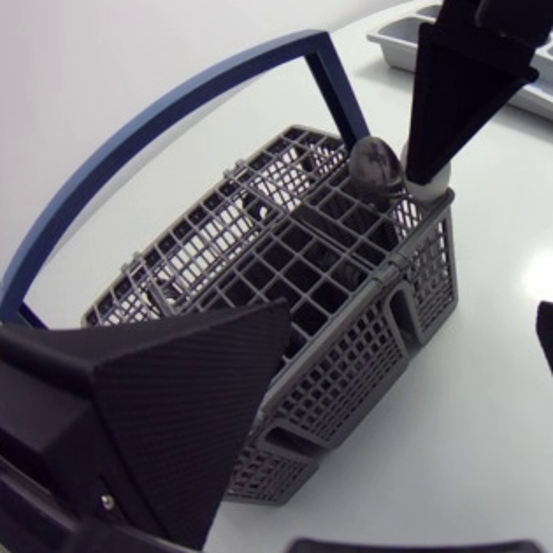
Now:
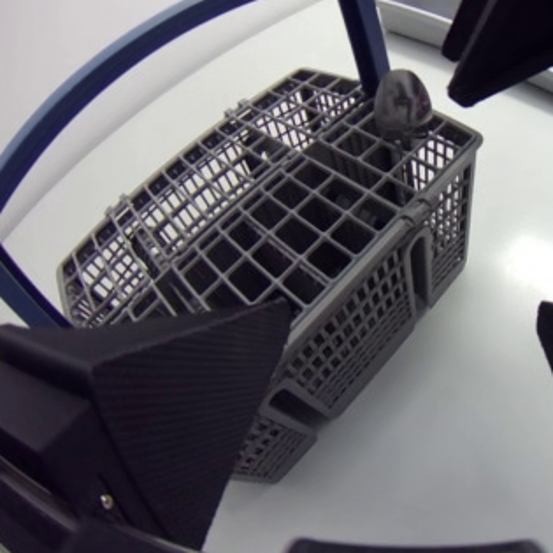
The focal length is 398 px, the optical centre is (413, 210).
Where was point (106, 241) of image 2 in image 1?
[124, 294]
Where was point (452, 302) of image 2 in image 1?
[446, 340]
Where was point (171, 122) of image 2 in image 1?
[186, 166]
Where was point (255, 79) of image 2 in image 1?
[264, 122]
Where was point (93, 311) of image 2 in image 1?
hidden
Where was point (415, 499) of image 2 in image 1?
[407, 523]
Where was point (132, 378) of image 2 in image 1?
on the gripper
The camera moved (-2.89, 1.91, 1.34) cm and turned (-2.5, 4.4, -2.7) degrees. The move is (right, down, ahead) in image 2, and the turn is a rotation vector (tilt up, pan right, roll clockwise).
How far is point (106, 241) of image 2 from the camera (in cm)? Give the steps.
In image 1: (124, 294)
Lens distortion: too large to triangulate
Estimated depth ≈ 17.3 cm
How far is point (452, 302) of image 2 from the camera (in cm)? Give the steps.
In image 1: (446, 340)
Lens distortion: small
Corrected for the turn = (446, 340) rotated by (2.5, -4.4, 2.7) degrees = (409, 321)
Shift in x = 409 − 452 = -43 px
Pixels from centre = 409 − 413 = -4 px
Depth = (focal length × move right − pixels from centre × move ahead) / shift = (398 × (-2.89) − (-4) × 1.34) / (-43) = (-1150.22 − (-5.36)) / (-43) = -1144.86 / (-43) = 26.6 cm
